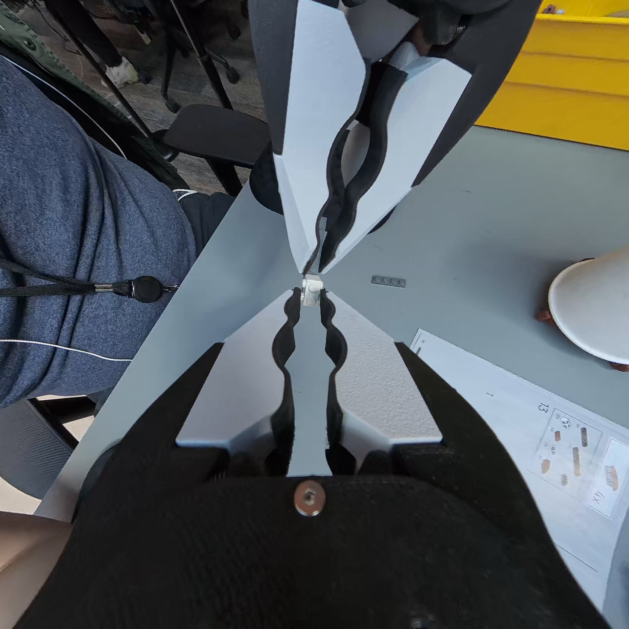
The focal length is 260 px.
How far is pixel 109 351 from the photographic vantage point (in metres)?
0.305

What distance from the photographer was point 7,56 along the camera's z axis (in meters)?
0.375

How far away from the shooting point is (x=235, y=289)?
30.3 centimetres

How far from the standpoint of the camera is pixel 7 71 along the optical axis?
225 millimetres

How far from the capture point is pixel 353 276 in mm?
280

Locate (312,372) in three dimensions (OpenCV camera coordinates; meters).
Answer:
(-0.002, 0.057, 0.260)

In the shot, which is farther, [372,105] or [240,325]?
[240,325]

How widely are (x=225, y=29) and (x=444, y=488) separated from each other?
2539 mm

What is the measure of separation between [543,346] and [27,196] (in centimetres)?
46.1

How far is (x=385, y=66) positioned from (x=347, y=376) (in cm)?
12.3

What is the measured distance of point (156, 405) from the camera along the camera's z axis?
7.3 cm

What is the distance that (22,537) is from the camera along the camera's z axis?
20.5cm

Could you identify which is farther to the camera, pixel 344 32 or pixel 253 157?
pixel 253 157

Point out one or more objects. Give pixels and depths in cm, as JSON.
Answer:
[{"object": "white brick", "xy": [311, 295], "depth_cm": 14.8}, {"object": "white bowl", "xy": [592, 306], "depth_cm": 18.8}]

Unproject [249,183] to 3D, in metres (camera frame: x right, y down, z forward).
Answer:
(-0.081, -0.164, 0.330)

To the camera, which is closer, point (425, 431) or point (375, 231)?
point (425, 431)

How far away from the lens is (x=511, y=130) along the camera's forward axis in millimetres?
293

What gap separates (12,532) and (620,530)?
451 millimetres
